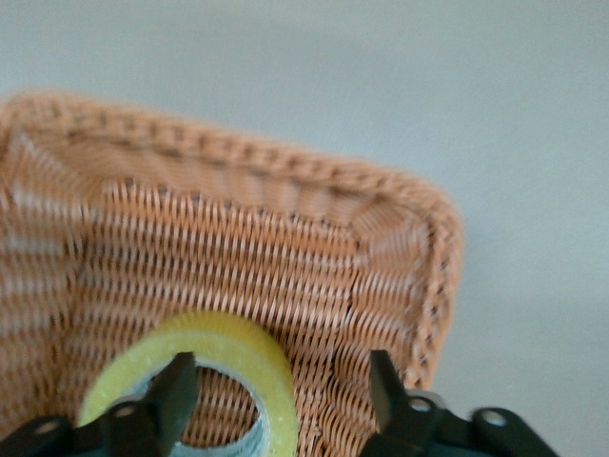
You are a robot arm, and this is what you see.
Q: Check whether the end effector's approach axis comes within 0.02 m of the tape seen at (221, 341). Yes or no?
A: No.
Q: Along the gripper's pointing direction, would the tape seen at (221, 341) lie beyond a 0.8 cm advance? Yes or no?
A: Yes.
